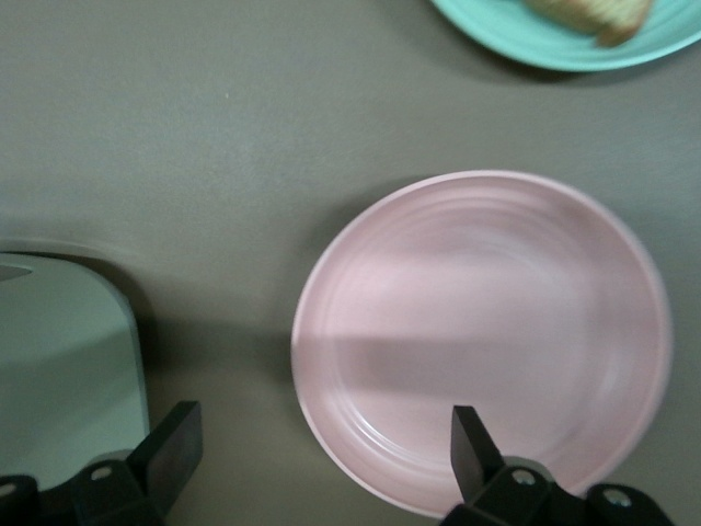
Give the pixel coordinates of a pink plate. column 483, row 341
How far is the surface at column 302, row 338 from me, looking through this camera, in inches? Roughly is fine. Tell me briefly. That's 9 inches.
